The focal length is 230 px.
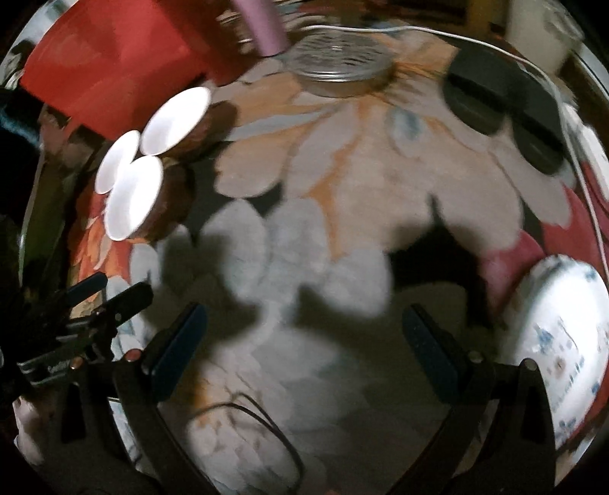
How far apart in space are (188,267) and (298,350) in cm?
14.1

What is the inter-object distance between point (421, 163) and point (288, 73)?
23.0 cm

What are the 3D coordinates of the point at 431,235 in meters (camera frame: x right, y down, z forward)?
(0.113, -0.006, 0.179)

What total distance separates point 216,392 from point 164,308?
0.109 metres

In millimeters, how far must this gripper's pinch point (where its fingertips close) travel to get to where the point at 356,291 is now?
70

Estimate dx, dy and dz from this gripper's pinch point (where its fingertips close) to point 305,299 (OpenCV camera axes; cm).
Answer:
(0.3, 1.1, 6.3)

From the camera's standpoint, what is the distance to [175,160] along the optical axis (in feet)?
0.913

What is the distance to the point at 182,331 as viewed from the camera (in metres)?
0.082

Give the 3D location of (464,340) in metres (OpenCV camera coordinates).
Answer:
(0.138, 0.082, 0.149)

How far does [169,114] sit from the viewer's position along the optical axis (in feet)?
0.847

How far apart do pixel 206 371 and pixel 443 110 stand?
1.272 feet

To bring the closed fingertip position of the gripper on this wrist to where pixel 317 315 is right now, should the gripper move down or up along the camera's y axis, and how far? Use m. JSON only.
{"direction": "down", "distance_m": 0.023}

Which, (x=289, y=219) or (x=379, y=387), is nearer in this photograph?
(x=379, y=387)

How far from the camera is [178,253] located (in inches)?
9.29

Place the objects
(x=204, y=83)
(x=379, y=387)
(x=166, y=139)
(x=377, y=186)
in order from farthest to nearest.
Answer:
1. (x=204, y=83)
2. (x=166, y=139)
3. (x=377, y=186)
4. (x=379, y=387)

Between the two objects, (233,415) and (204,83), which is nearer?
(233,415)

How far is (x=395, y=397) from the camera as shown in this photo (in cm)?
15.1

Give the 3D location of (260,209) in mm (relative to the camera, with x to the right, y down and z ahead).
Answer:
(-39, -32, 223)

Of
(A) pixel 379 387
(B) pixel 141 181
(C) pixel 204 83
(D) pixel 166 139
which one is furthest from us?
(C) pixel 204 83

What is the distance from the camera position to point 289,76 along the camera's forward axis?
0.273 meters

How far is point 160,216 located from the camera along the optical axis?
0.227 m

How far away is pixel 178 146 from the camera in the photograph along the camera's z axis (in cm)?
22.5

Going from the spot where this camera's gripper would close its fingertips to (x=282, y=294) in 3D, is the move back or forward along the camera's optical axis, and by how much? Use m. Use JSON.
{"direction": "forward", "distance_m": 0.068}

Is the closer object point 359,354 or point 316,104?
point 359,354

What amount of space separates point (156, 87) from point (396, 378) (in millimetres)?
510

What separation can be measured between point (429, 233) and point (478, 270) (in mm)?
58

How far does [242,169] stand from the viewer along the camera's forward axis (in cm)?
24.2
